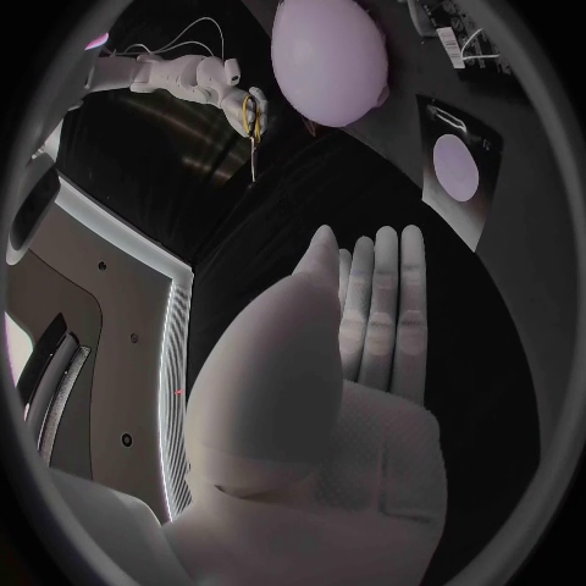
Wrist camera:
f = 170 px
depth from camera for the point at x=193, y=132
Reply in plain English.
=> The camera is 89.1 centimeters from the point at x=193, y=132.
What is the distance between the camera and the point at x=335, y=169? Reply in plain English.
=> Roughly 81.7 centimeters from the viewpoint.
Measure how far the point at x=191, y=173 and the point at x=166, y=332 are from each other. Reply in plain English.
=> Looks like 108.6 centimeters.
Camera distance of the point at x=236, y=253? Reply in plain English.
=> The camera is 117.8 centimeters from the point at x=236, y=253.
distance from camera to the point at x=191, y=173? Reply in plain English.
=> Approximately 107.8 centimeters.
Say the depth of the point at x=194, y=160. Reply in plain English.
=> Roughly 102.7 centimeters.
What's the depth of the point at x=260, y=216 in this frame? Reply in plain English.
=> Around 112.6 centimeters.
